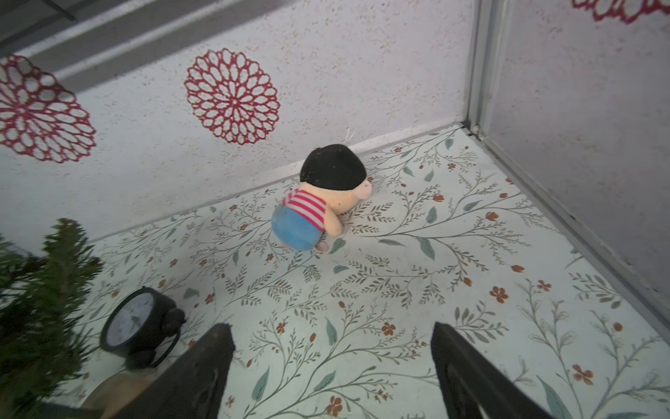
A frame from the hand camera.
Explaining to a person looking back at the camera: is the striped plush doll on their right or left relative to the black clock? left
To set a cup down right next to the black clock, which side of the image should it go on, left or right? left
